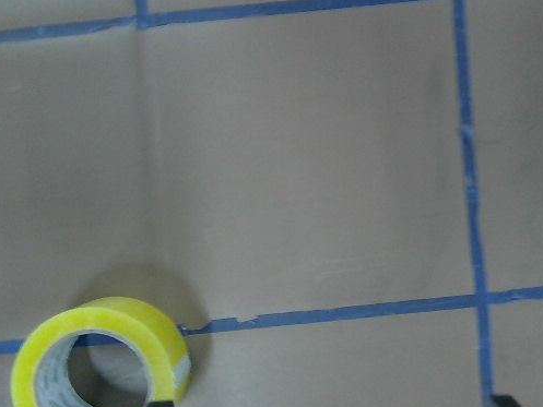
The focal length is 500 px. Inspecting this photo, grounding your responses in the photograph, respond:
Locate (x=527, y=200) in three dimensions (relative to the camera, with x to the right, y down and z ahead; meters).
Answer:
(0.198, -0.003, 0.383)

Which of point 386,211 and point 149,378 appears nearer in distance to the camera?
point 149,378

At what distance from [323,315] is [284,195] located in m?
0.098

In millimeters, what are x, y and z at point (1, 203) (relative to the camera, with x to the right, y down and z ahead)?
(-209, 0, 400)

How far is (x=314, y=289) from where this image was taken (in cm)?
38.8

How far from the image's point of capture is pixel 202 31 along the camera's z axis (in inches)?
15.56

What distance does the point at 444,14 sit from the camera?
0.388 metres

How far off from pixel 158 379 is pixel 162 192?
138 mm

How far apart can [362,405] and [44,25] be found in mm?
382

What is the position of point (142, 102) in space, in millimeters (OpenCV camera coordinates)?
(-99, -78, 396)

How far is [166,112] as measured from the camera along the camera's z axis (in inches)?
15.56

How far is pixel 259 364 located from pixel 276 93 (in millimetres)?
211

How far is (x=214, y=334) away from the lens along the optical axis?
0.391 m

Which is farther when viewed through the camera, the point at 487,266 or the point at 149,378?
the point at 487,266

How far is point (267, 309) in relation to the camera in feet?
1.276

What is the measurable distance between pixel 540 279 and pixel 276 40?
275mm

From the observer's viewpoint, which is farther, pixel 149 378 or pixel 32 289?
pixel 32 289

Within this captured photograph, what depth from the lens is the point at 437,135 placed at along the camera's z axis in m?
0.386

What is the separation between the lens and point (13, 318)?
398mm

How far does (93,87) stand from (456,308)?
0.328 m

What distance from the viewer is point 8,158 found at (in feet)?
1.312
